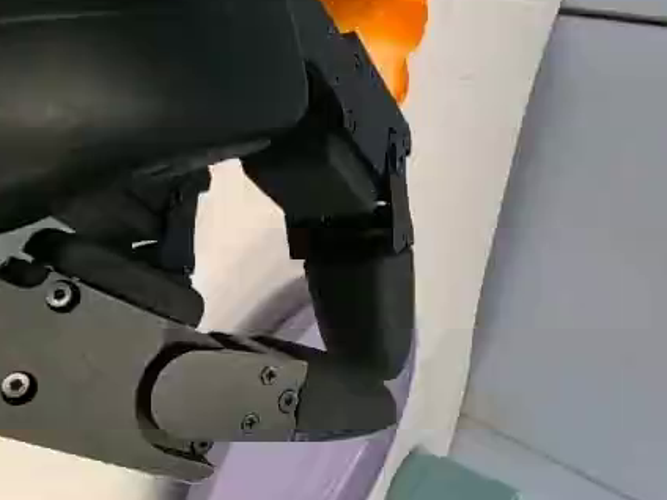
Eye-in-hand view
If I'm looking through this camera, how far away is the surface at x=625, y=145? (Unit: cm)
51.0
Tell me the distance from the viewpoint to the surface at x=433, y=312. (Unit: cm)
50.4
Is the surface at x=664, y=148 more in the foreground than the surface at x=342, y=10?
no
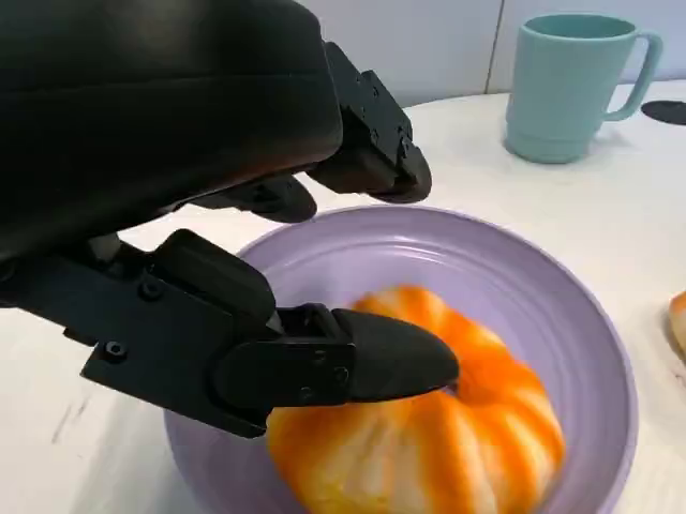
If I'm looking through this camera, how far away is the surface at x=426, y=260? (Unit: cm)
25.4
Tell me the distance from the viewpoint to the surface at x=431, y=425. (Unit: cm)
13.5
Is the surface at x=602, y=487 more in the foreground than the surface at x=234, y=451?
yes
